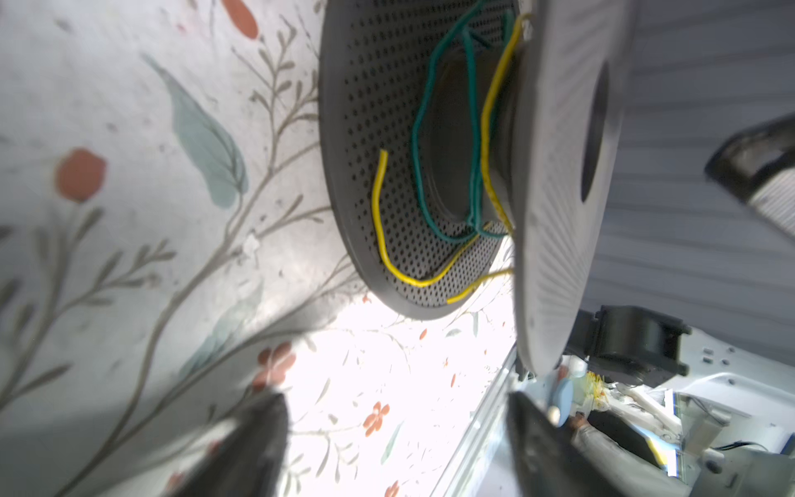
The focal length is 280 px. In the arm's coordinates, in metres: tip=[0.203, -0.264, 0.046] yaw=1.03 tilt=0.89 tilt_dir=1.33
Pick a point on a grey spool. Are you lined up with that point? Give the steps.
Grey spool: at (382, 37)
Where the gripper would land, going straight down: (333, 369)
Offset right in the picture: about 0.027 m
Offset up in the picture: about 0.119 m
Picture right, in the arm's axes = (cos(yaw), sin(yaw)) = (cos(1.03), sin(1.03)) = (0.515, 0.857)
Picture up, in the arm's axes = (-sin(yaw), cos(yaw)) = (-0.857, 0.515)
Move = offset right * picture right + offset up * picture up = 0.027 * (0.515, 0.857) + 0.119 * (-0.857, 0.515) = (-0.088, 0.084) m
New position = tip + move = (0.203, -0.264) + (-0.088, 0.084) = (0.115, -0.180) m
Distance to move = sqrt((-0.088)^2 + 0.084^2) = 0.122 m
Lined up (within 0.02 m)? 0.122 >= 0.02, so no
